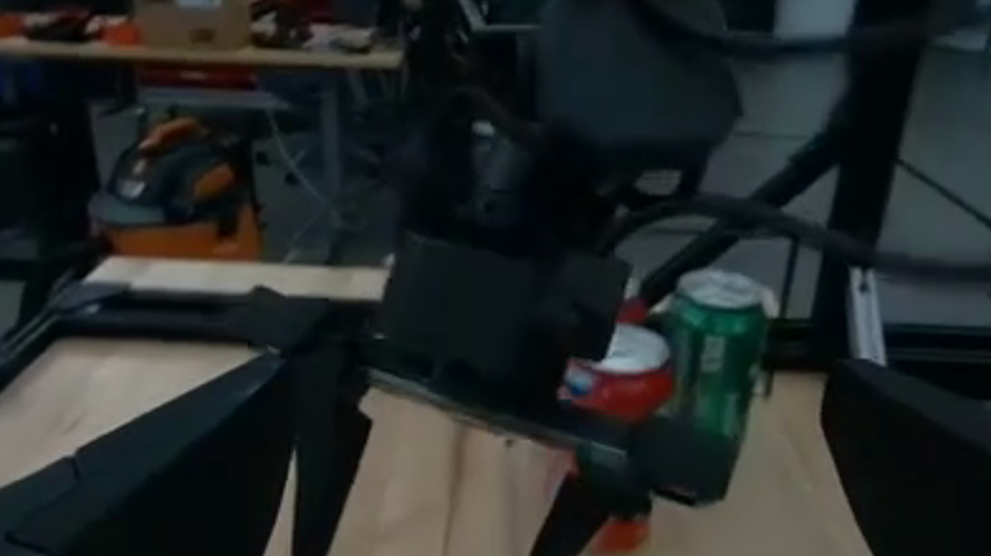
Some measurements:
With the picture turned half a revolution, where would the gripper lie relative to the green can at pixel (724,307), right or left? Right
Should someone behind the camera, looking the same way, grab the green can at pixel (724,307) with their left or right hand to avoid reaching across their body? Right
